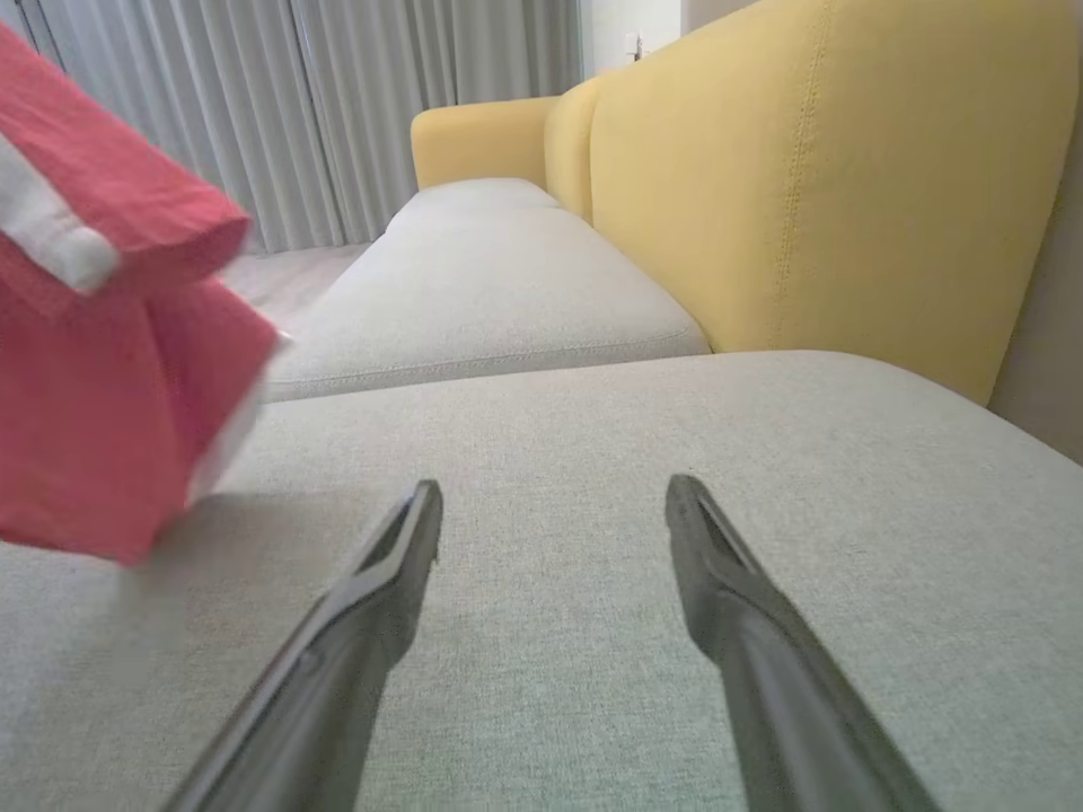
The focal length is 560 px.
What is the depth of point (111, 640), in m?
0.23
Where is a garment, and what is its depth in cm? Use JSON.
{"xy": [31, 240], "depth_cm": 15.5}
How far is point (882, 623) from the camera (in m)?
0.21
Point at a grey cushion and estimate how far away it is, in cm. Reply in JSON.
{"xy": [1044, 633], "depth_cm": 20.4}
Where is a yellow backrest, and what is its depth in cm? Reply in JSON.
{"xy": [828, 144], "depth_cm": 49.7}
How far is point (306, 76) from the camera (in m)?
3.10
